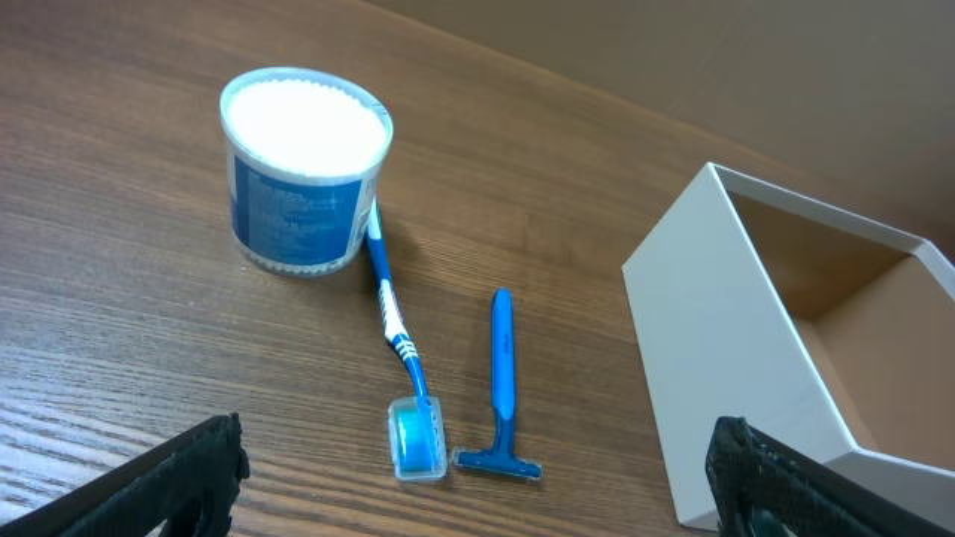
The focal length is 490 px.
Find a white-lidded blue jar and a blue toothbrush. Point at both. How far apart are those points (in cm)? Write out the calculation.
White-lidded blue jar: at (306, 143), depth: about 22.4 cm
Blue toothbrush: at (415, 425), depth: about 22.6 cm
Gap in the image plane: about 14.1 cm
Depth gap = 22.6 - 22.4 = 0.2 cm
Straight-line distance = sqrt(gap in the image plane^2 + depth gap^2) = sqrt(14.1^2 + 0.2^2) = 14.1 cm
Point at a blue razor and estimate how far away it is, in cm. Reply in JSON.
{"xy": [496, 460], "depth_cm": 23.0}
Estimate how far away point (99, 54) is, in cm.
33.6
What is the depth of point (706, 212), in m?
0.280
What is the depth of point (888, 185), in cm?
66.4
